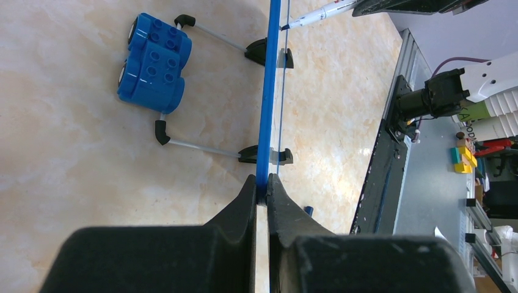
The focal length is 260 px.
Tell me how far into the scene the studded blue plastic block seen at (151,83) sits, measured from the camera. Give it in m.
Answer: approx. 0.244 metres
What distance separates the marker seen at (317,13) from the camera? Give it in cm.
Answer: approx. 20.5 centimetres
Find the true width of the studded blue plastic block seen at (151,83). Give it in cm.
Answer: approx. 4.8 centimetres
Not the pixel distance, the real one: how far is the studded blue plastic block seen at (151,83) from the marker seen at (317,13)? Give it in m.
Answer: approx. 0.158 metres
